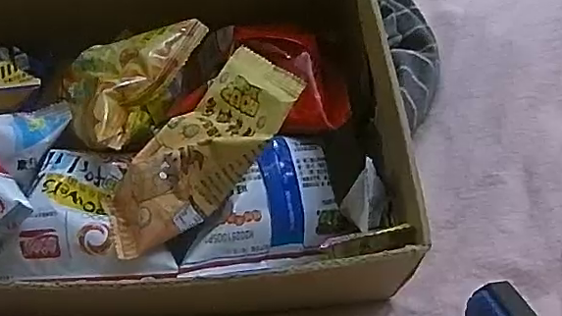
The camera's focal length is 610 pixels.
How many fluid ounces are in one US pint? There are 16 US fluid ounces in one US pint.
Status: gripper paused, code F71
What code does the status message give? The status message gives the code F71.
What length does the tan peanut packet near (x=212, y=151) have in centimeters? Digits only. 10.7
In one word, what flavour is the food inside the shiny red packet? I can't tell the flavour of what's inside the red packet from this photo.
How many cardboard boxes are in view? Just one.
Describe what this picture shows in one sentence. An open cardboard box holding assorted colourful snack packets sits on a pale pink surface, with a grey striped cloth beside it.
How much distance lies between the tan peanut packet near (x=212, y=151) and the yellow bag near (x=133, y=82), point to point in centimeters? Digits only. 6.7
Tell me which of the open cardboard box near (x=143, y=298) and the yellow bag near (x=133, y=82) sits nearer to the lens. open cardboard box
